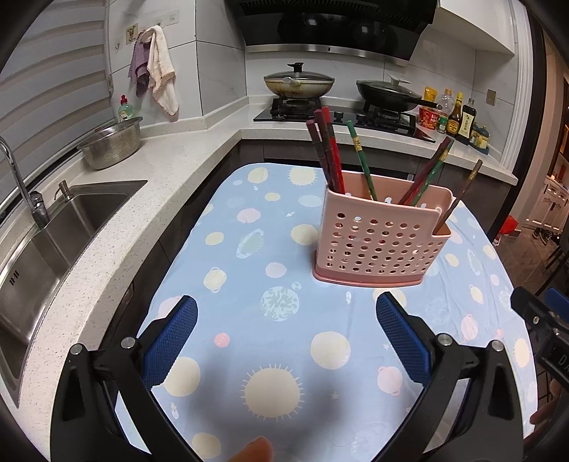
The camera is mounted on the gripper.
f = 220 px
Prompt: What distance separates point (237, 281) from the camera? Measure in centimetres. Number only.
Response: 30.3

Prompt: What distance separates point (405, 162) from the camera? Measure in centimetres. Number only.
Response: 70.9

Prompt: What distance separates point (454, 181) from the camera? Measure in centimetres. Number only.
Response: 70.6

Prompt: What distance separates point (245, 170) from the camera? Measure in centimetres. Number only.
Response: 55.0

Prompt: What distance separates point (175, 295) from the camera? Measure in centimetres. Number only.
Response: 27.8

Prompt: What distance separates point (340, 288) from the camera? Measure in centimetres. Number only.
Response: 30.2

